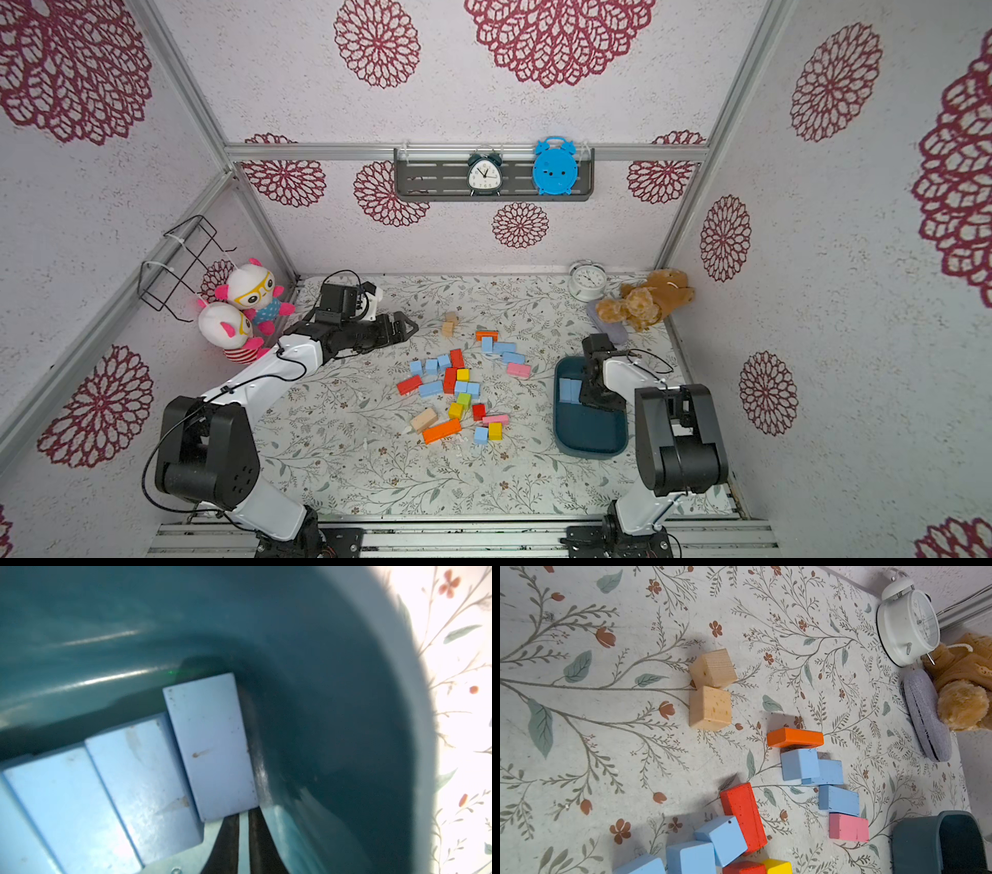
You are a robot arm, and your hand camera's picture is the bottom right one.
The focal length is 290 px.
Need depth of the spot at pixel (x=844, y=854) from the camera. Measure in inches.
Close to 14.2 in.
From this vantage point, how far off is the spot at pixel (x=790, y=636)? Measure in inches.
Approximately 15.9 in.
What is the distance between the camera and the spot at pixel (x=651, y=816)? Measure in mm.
I'd estimate 232 mm.
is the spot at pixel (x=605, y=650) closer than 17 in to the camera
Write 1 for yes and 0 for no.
1
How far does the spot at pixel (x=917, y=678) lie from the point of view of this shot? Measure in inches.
Roughly 21.4 in from the viewpoint.
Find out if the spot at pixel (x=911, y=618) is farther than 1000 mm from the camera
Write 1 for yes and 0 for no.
0
